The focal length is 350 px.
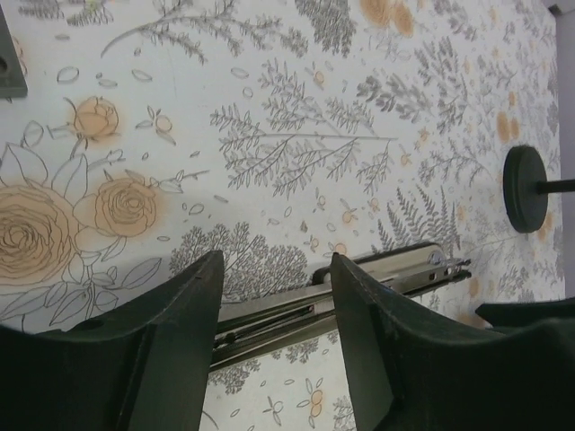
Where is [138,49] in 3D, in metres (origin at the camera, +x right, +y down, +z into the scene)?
(-0.066, -0.079, 0.163)

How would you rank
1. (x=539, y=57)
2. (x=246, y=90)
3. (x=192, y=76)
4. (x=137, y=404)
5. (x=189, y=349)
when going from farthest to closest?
(x=539, y=57), (x=246, y=90), (x=192, y=76), (x=189, y=349), (x=137, y=404)

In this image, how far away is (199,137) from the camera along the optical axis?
0.592ft

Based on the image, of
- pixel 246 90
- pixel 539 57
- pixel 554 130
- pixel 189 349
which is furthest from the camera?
pixel 554 130

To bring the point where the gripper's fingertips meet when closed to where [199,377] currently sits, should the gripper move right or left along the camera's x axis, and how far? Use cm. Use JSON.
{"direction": "left", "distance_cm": 2.2}

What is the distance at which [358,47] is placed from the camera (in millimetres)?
262

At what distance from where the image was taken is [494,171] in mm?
412

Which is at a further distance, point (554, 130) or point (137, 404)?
point (554, 130)

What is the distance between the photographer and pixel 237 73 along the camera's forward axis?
19.6cm

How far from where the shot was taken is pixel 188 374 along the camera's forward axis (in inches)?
3.51

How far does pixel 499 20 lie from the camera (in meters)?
0.439

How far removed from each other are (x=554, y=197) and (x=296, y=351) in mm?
565

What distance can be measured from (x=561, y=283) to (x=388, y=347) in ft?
2.170

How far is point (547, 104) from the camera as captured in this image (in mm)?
551

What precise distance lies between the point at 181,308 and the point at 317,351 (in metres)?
0.161

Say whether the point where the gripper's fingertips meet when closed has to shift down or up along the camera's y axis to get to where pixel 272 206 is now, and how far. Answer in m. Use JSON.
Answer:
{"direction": "up", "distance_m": 0.025}

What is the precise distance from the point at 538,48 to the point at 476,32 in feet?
0.736

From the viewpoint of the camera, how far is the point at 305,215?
0.733 feet

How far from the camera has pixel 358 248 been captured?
10.00 inches

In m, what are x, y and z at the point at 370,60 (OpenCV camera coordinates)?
(0.070, -0.123, 0.271)

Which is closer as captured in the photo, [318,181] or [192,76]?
[192,76]

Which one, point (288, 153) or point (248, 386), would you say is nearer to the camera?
point (248, 386)

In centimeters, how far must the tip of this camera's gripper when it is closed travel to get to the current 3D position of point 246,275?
5.0

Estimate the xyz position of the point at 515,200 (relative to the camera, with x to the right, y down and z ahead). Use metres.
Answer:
(0.282, -0.022, 0.419)

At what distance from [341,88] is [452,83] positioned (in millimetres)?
174

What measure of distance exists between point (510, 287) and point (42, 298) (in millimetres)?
480

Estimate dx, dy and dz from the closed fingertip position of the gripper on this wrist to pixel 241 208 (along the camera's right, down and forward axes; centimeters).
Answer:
(-2.0, -2.3, 4.5)
